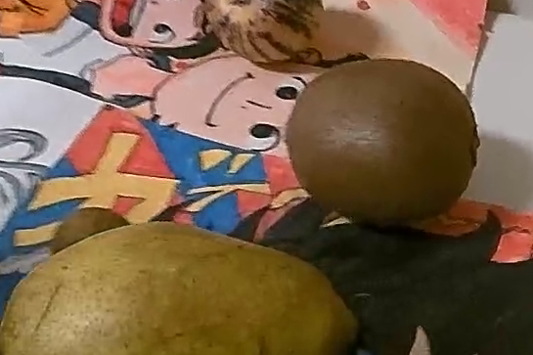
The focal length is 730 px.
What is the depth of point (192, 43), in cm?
34.8
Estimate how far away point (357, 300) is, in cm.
21.2
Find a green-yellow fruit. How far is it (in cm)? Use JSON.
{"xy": [167, 352], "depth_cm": 11.3}
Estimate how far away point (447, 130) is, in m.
0.211
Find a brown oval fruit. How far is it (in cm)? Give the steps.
Pixel: (379, 136)
Edge pixels: (382, 60), (382, 225)
Size in pixels = 225 - 60 = 165 px
Physical size ≈ 5.3 cm
Depth = focal length · physical size / size in pixels = 730 · 5.3 / 165 = 23.4 cm
